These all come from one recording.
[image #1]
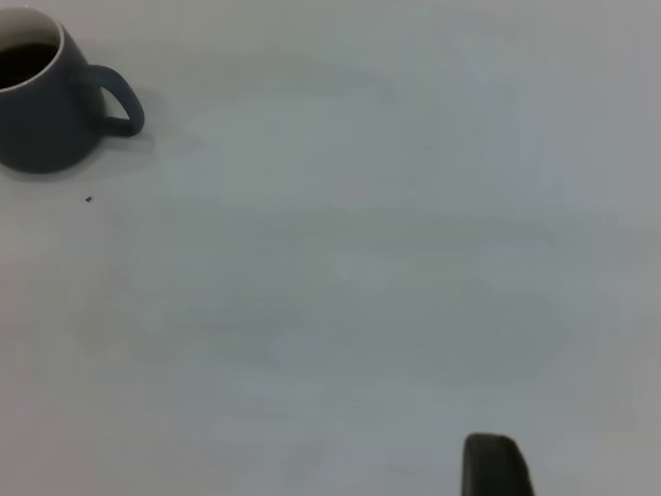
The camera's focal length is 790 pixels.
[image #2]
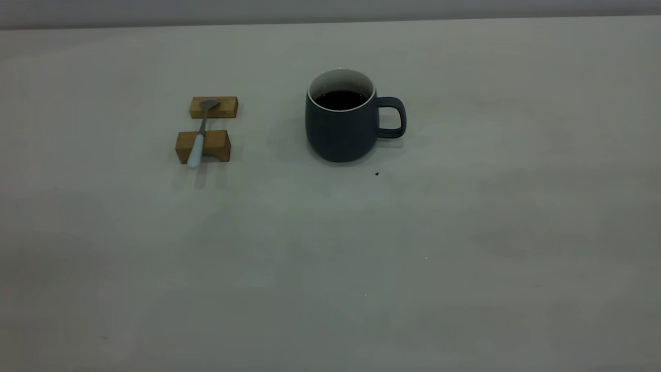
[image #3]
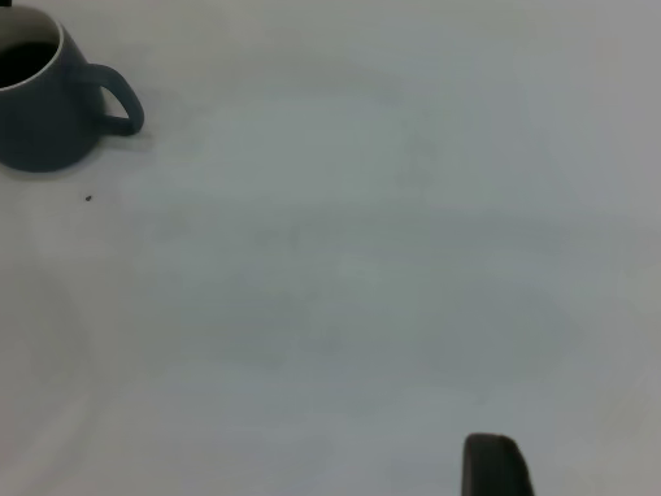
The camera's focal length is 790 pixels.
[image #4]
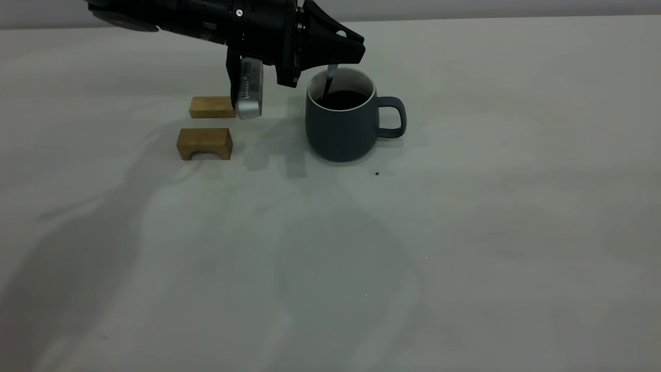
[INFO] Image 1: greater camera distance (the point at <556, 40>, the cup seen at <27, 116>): The point at <556, 40>
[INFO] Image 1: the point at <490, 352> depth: 50.3 cm
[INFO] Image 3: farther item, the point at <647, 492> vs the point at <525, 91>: The point at <525, 91>
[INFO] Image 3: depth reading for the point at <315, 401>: 48.7 cm
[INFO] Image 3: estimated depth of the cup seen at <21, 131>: 54.9 cm
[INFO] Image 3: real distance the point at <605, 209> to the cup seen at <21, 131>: 40.9 cm
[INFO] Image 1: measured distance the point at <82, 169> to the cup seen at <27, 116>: 5.8 cm
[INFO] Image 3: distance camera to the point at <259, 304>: 52.3 cm
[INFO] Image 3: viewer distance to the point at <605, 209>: 56.0 cm
